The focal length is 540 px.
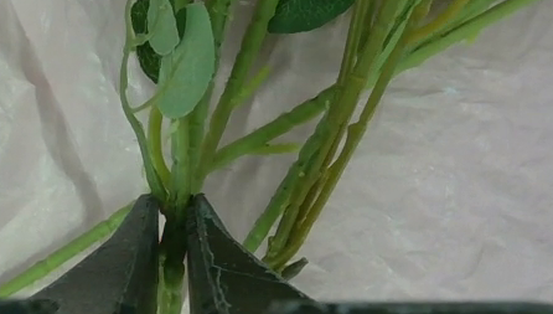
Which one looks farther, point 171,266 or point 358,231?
point 358,231

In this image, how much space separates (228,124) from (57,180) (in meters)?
0.059

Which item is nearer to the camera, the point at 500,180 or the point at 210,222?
the point at 210,222

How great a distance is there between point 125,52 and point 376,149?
84 mm

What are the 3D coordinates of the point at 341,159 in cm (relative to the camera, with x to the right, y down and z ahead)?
(1.8, 0.1, 16.3)

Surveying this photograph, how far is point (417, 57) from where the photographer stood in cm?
16.9

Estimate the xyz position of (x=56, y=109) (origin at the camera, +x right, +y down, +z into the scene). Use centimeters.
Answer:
(-7.1, -1.5, 16.3)

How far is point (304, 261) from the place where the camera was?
177 mm

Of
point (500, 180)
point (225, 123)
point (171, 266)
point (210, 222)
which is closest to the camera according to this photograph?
point (210, 222)

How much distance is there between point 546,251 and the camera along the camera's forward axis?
0.187 metres

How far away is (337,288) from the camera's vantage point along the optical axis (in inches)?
7.17

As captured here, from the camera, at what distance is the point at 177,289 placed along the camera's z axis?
140 mm

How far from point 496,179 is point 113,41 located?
0.128m

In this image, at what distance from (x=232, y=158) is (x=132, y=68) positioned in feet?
0.138

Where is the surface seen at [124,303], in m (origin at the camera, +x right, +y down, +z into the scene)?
(-0.022, 0.021, 0.074)

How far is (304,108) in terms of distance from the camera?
6.50 inches

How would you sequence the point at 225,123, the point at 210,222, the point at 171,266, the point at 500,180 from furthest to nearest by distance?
1. the point at 500,180
2. the point at 225,123
3. the point at 171,266
4. the point at 210,222

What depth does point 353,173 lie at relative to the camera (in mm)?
177

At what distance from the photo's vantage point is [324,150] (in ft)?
0.486

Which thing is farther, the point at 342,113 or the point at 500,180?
the point at 500,180

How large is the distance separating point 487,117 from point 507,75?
0.54 inches

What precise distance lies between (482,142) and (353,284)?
6.0cm

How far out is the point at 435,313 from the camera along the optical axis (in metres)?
0.036
